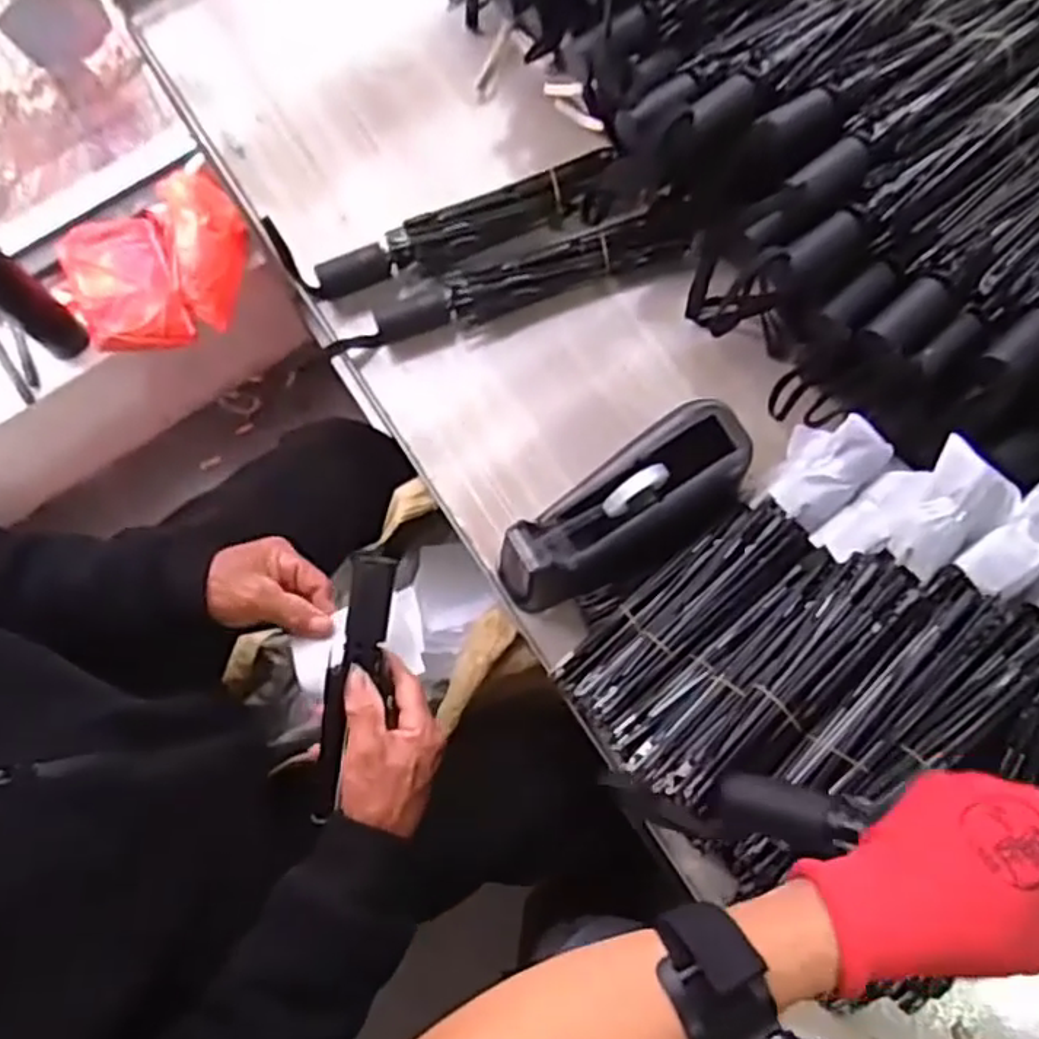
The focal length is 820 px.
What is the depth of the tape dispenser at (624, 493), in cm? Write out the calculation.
Opposite edges: (510, 599), (745, 430)
True span: about 21.4 cm
Apparent span = sqrt((745 - 510)^2 + (599 - 430)^2) = 289 px
Distance = focal length * true span / apparent span = 820 * 21.4 / 289 = 60.7 cm
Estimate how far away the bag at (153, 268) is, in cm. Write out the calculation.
Opposite edges: (74, 315), (245, 219)
True span: about 26.6 cm
Apparent span = sqrt((245 - 74)^2 + (315 - 219)^2) = 196 px
Distance = focal length * true span / apparent span = 820 * 26.6 / 196 = 111.3 cm
